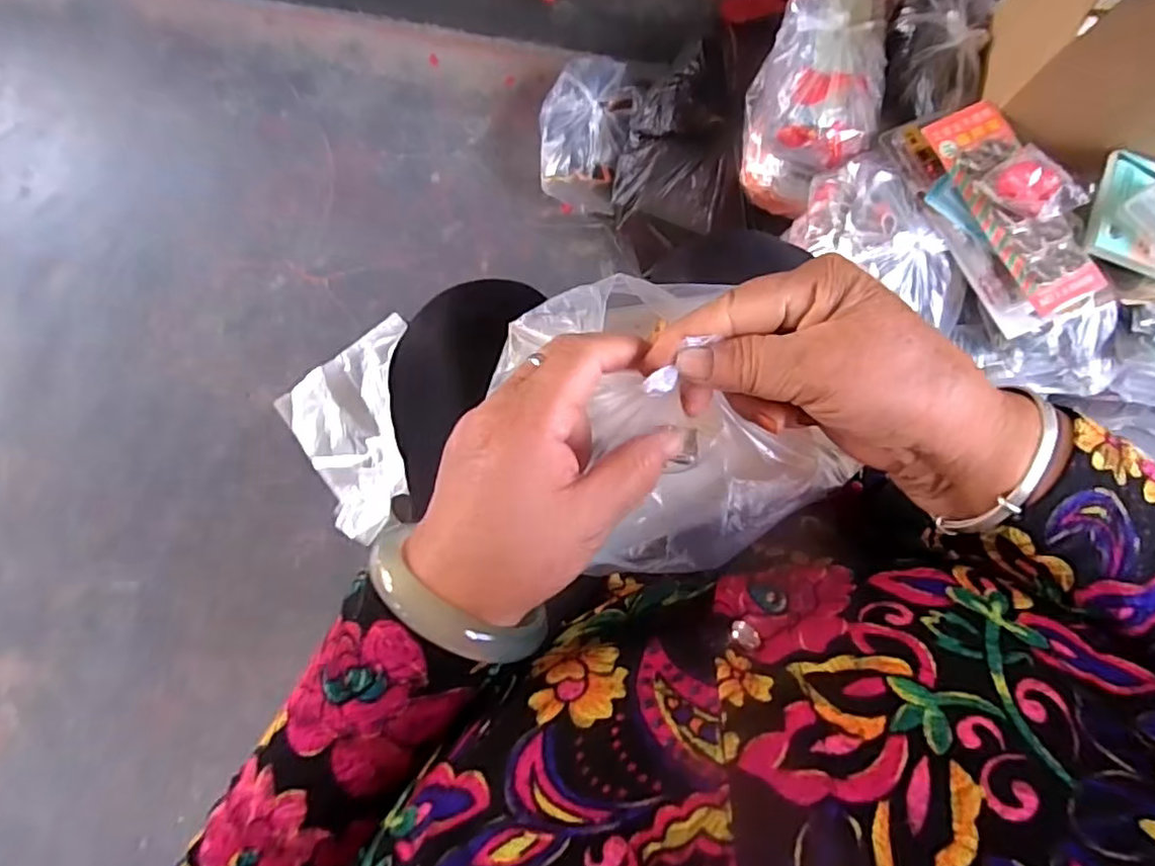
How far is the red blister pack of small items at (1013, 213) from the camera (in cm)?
50.3
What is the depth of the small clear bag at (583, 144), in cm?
80.3
